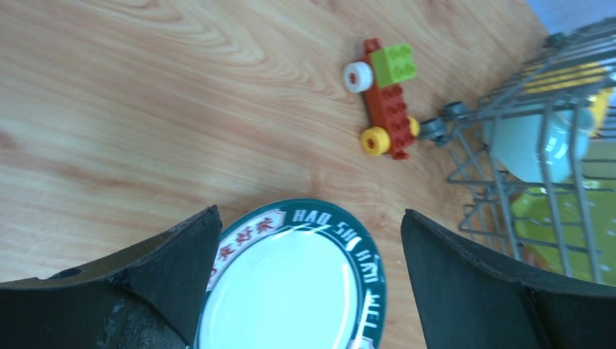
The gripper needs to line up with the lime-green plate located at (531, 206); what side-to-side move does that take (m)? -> right 0.305 meters
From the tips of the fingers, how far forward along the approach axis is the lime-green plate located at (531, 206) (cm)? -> 16.2 centimeters
